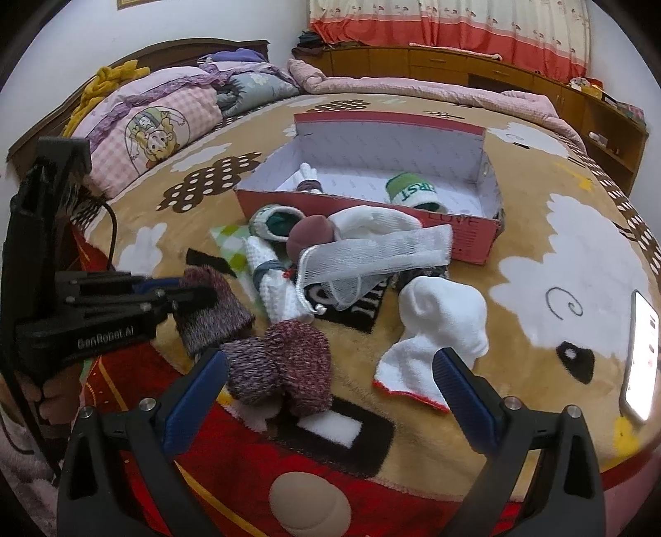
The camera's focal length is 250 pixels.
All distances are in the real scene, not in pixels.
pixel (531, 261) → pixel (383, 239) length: 0.168 m
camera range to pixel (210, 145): 0.671 m
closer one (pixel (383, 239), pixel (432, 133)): pixel (383, 239)
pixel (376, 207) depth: 0.194 m
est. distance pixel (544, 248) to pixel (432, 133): 0.198 m
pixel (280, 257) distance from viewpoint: 0.228 m
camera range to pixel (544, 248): 0.209 m
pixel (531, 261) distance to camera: 0.200 m
